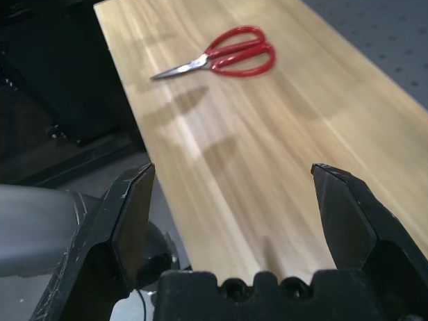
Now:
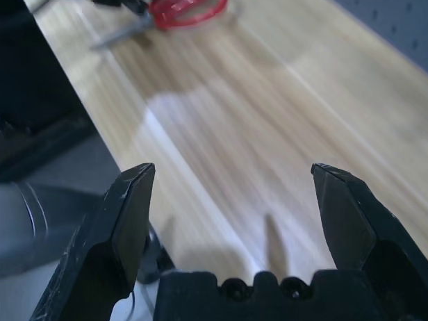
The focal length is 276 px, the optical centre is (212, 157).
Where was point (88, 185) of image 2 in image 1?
hidden
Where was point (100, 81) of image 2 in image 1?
[156, 113]
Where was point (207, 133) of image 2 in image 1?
[243, 171]
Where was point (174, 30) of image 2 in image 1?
[225, 76]
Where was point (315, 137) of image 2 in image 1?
hidden
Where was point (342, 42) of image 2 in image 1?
[380, 104]
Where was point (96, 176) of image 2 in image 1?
hidden
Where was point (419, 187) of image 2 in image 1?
out of view
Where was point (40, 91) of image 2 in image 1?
[96, 109]
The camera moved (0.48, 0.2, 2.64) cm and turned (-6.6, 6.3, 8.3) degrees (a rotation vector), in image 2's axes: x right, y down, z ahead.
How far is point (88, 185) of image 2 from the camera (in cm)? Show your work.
Same point in image 1: hidden, so can't triangulate
Depth: about 89.5 cm
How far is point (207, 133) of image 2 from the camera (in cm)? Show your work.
Same point in image 1: (243, 171)
Lens distortion: small
Corrected for the turn = (243, 171) rotated by (6.6, -6.3, -8.3) degrees = (212, 137)
Disparity in x = 212 - 207 = 5 px, too small to triangulate
Depth: about 25.7 cm
